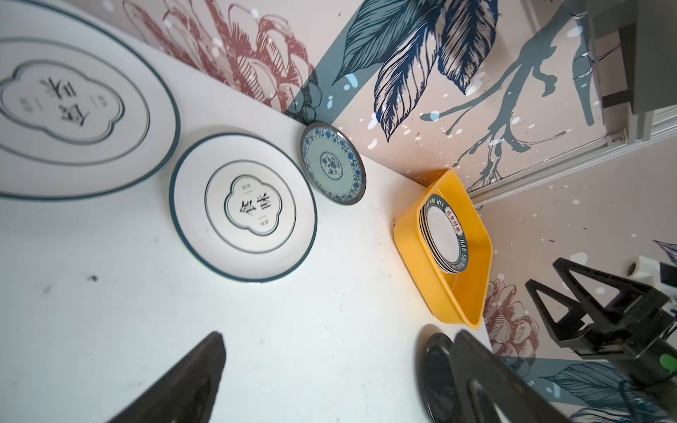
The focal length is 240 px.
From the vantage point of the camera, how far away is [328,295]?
33.8 centimetres

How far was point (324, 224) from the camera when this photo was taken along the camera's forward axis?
379 millimetres

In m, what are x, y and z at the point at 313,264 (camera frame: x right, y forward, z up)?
(-0.034, 0.339, -0.077)

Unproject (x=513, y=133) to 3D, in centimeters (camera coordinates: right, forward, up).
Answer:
(40.1, 54.0, 15.5)

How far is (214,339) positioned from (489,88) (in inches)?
20.74

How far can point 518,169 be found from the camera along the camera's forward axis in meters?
0.673

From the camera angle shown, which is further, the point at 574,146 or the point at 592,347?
the point at 574,146

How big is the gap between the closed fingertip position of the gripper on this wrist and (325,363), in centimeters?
24.6

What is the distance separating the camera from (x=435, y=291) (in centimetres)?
44.8

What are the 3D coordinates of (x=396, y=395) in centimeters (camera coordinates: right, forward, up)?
(9.0, 35.9, -26.8)

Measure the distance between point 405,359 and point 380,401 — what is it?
0.270 feet

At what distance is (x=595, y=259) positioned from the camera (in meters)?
0.548

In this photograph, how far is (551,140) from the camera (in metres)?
0.566

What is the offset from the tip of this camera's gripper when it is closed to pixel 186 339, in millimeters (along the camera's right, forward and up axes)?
(-137, 123, -64)

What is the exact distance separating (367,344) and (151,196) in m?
0.328

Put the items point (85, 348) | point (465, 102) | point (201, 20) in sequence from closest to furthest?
point (85, 348), point (201, 20), point (465, 102)

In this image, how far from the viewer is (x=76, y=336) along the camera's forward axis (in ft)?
0.578

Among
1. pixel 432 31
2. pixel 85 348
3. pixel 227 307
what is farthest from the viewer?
pixel 432 31

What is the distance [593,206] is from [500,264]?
24.5cm

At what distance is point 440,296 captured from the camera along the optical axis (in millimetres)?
447

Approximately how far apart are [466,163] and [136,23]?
687mm

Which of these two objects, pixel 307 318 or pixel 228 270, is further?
pixel 307 318

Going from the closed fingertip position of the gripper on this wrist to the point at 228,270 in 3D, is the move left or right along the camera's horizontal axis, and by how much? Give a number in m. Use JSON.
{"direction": "left", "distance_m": 0.112}

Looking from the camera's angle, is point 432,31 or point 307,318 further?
point 432,31

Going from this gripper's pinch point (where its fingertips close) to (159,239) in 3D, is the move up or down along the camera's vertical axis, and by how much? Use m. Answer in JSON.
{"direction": "up", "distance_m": 0.021}

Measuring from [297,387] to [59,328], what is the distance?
213mm

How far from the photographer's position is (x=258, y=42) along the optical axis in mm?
319
